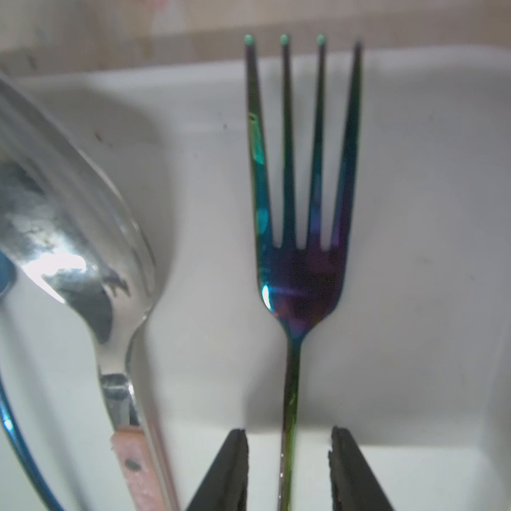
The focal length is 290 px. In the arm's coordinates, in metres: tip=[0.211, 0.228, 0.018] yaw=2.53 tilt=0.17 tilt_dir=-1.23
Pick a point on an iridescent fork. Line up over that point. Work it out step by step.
Iridescent fork: at (299, 265)
Where the gripper would land: (310, 424)
Offset right in the image ≈ -0.004 m
Offset up in the image ≈ 0.053 m
Image right, in the arm's axes = (cos(yaw), sin(yaw)) = (cos(2.53), sin(2.53)) = (-0.819, 0.574)
Image up, in the arm's axes = (-sin(yaw), cos(yaw)) = (-0.574, -0.819)
Move = offset right * image right + offset up * image up = -0.004 * (-0.819, 0.574) + 0.053 * (-0.574, -0.819) = (-0.027, -0.046) m
New position = tip + move = (0.211, 0.228) + (-0.027, -0.046) = (0.184, 0.182) m
Distance to move = sqrt((-0.027)^2 + (-0.046)^2) = 0.053 m
Lined up to begin with (within 0.02 m)? 0.053 >= 0.02, so no
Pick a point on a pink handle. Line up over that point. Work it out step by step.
Pink handle: at (140, 470)
Where the gripper would land: (310, 424)
Offset right in the image ≈ -0.061 m
Offset up in the image ≈ -0.022 m
Image right, in the arm's axes = (cos(yaw), sin(yaw)) = (cos(2.53), sin(2.53)) = (-0.819, 0.574)
Image up, in the arm's axes = (-sin(yaw), cos(yaw)) = (-0.574, -0.819)
Move = offset right * image right + offset up * image up = -0.061 * (-0.819, 0.574) + (-0.022) * (-0.574, -0.819) = (0.063, -0.017) m
New position = tip + move = (0.211, 0.228) + (0.063, -0.017) = (0.274, 0.211) m
Distance to move = sqrt(0.063^2 + (-0.017)^2) = 0.065 m
Lined up to begin with (within 0.02 m)? 0.065 >= 0.02, so no
